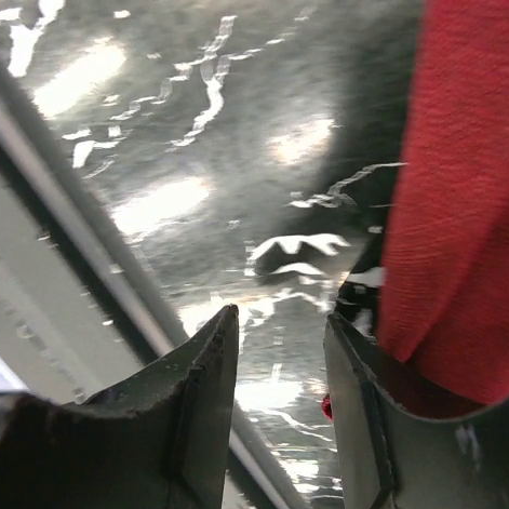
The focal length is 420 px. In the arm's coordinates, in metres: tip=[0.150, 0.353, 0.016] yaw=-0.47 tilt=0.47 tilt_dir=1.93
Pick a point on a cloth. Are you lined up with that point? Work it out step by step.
Cloth: pixel (501, 292)
Going straight down, the gripper lands at: (285, 305)
Offset right in the image ≈ 0.067 m
Offset up in the image ≈ 0.025 m
Image right, in the arm's axes = (cos(yaw), sin(yaw)) = (cos(-0.47), sin(-0.47)) = (0.892, -0.453)
Image up, in the arm's axes = (-sin(yaw), cos(yaw)) = (0.453, 0.892)
Move = offset right × image right + offset up × image up = 0.067 × (0.892, -0.453) + 0.025 × (0.453, 0.892) = (0.071, -0.008) m
Target = tip + move = (0.150, 0.353) + (0.071, -0.008) = (0.221, 0.345) m
Distance to move = √(0.071² + (-0.008)²) = 0.071 m
Lined up (within 0.02 m)? 0.071 ≥ 0.02, so no
